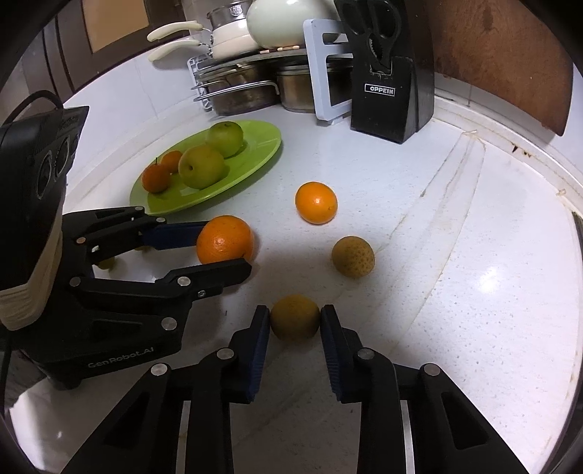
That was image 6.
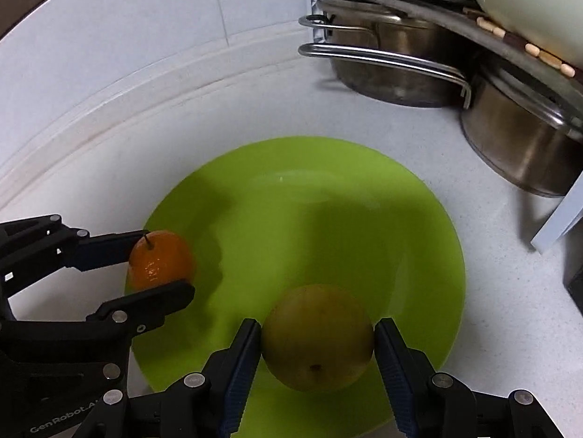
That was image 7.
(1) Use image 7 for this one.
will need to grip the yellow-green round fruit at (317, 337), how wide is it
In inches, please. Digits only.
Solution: 1.7
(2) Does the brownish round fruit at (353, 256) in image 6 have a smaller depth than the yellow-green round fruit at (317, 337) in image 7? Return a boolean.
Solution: false
